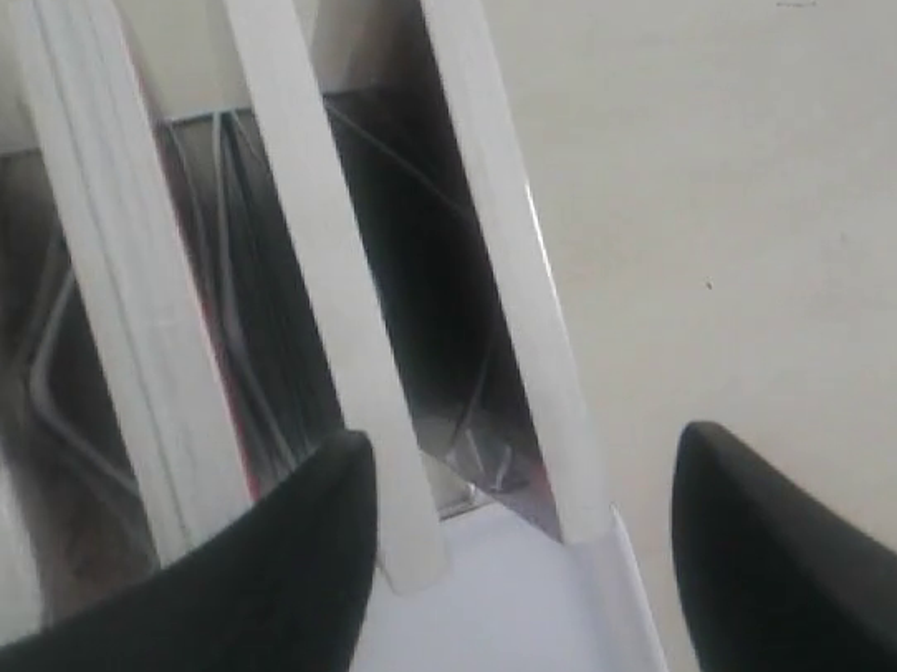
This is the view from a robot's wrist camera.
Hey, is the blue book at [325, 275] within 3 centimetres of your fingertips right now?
no
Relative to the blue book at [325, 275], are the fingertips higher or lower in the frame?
lower
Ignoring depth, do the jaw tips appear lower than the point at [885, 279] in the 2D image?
yes
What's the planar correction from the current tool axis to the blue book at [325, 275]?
left 3.7 centimetres and up 2.6 centimetres
